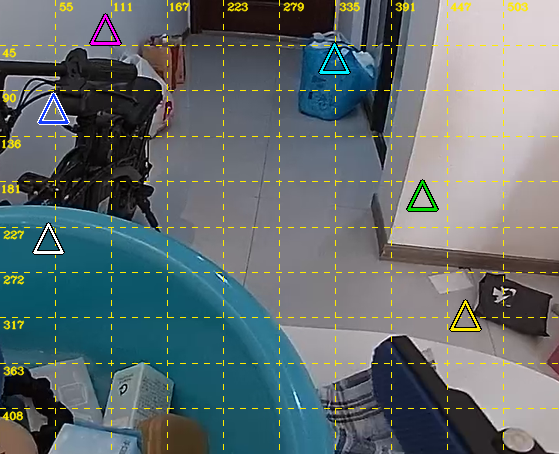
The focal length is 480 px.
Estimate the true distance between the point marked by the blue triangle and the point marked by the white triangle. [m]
about 1.58 metres

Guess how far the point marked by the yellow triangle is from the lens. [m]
about 1.44 metres

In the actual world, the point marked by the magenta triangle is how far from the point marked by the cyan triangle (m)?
about 1.15 metres

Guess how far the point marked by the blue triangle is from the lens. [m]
about 1.61 metres

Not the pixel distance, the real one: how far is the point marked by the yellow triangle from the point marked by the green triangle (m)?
about 0.41 metres

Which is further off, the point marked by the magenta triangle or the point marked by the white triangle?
the point marked by the magenta triangle

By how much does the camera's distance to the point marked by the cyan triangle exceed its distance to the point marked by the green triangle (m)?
about 0.85 metres

